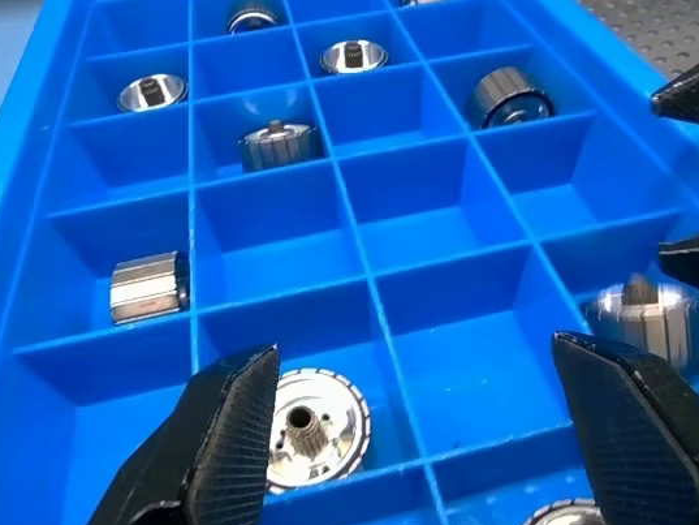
Pixel <316, 486> appears at a camera distance of twelve centimetres.
The estimated depth of pixel <687, 252> from the camera is twelve centimetres.
Pixel <39, 202> is at a depth of seventeen centimetres.
Pixel <242, 473> sits eight centimetres from the camera.
In camera coordinates, pixel <629, 377> has a depth of seven centimetres.
In terms of distance to the camera, between pixel <229, 500> and pixel <90, 269> the larger belongs to pixel <90, 269>.
